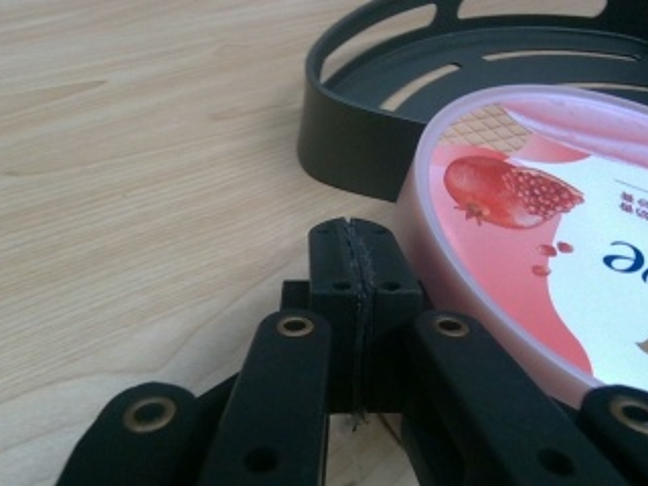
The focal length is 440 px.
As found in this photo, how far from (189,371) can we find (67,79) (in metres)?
0.176

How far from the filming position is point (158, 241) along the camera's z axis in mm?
161

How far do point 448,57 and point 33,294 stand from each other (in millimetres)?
254

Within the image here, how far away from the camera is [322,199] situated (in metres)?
0.185

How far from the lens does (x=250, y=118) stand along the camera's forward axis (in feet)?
0.706

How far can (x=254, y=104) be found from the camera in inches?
8.79

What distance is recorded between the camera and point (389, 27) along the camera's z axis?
0.278 metres

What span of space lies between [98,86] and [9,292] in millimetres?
125

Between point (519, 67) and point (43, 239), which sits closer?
point (43, 239)

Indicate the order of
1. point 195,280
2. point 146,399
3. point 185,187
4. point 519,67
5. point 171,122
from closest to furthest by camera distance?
point 146,399 → point 195,280 → point 185,187 → point 171,122 → point 519,67

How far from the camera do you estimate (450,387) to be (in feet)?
0.201

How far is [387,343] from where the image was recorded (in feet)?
0.267

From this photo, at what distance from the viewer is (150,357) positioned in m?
0.133

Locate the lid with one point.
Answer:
(584, 252)

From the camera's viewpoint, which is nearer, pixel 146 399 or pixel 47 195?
pixel 146 399

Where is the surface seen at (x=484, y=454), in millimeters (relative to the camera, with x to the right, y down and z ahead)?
(19, 25, 51)

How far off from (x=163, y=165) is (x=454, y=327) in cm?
15.2

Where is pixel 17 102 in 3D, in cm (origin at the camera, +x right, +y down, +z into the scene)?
(-14.7, -6.7, 20.3)
